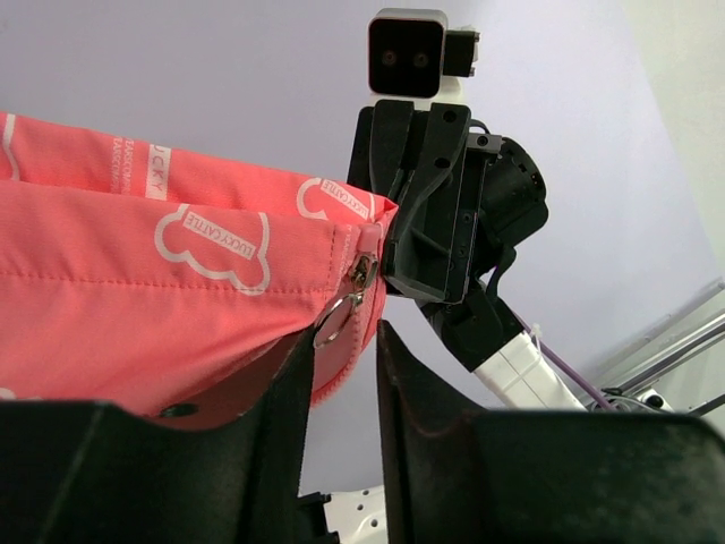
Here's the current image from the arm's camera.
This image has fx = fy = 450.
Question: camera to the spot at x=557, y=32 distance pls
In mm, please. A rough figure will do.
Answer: Roughly 659 mm

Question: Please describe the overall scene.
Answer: A coral-pink fabric item with white printing and a metal zipper extends in from the left, with its corner held by a black gripper on a robotic arm. Two dark jaws are visible in the foreground, near the zipper's ring pull. The background is a plain, pale surface, with metal framing and cables at the lower right.

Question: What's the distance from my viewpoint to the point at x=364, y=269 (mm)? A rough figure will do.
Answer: Roughly 148 mm

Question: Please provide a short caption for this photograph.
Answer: A robotic gripper holds the corner of a zippered coral-pink fabric item while another gripper's dark jaws extend into the foreground.

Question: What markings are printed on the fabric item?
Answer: White cloud-like outlines and lettering

